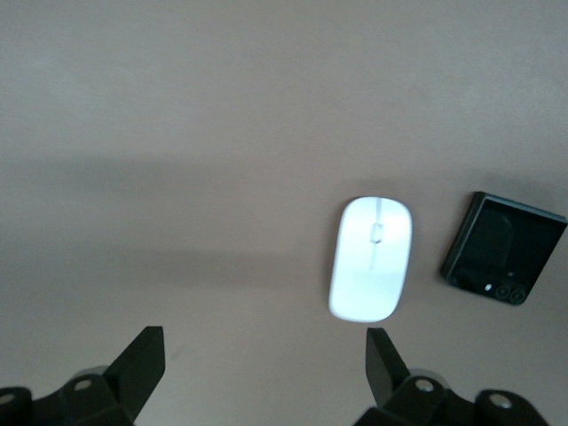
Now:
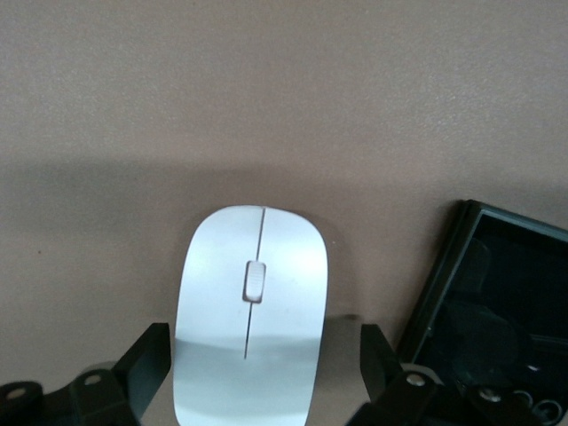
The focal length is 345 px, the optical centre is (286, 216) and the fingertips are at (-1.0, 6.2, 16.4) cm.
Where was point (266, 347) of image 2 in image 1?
[380, 264]
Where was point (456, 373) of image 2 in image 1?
[471, 278]
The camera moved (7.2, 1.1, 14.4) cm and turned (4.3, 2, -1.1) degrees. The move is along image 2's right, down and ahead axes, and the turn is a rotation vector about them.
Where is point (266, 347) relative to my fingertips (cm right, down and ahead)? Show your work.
Match in image 1: (380, 264)
Lens distortion: small
Without the rotation = (380, 264) rotated by (-4.3, -2, 1.1) degrees = (367, 292)
Shift in x = 367 - 266 = 101 px
Pixels from centre = 367 - 286 = 81 px
Depth = (focal length · move right - pixels from centre · move ahead) / shift = (345 · 7.2 - 81 · 14.4) / 101 = (2484 - 1166.4) / 101 = 1317.6 / 101 = 13.0 cm
Right of the camera = (x - centre x) · depth / focal length = (266 - 286) · 13.0 / 345 = -0.8 cm
Down from the camera = (y - centre y) · depth / focal length = (347 - 216) · 13.0 / 345 = 4.9 cm
From the fingertips = (right, down, depth) - fingertips = (-0.8, 4.9, 13.0) - (-1.0, 6.2, 16.4) = (0.2, -1.3, -3.4) cm
Would the fingertips close on that exact spot? maybe
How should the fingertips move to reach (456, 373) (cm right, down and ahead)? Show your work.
Match in image 1: (471, 278)
Lens distortion: small
Without the rotation = (471, 278) rotated by (-4.3, -2, 1.1) degrees = (457, 307)
Shift in y = 307 - 373 = -66 px
Pixels from centre = 307 - 216 = 91 px
Depth = (focal length · move down - pixels from centre · move ahead) / shift = (345 · 1.1 - 91 · 14.4) / (-66) = (379.5 - 1310.4) / (-66) = -930.9 / (-66) = 14.1 cm
Right of the camera = (x - centre x) · depth / focal length = (456 - 286) · 14.1 / 345 = 6.9 cm
Down from the camera = (y - centre y) · depth / focal length = (373 - 216) · 14.1 / 345 = 6.4 cm
From the fingertips = (right, down, depth) - fingertips = (6.9, 6.4, 14.1) - (-1.0, 6.2, 16.4) = (7.9, 0.2, -2.3) cm
Would the fingertips close on that exact spot? no
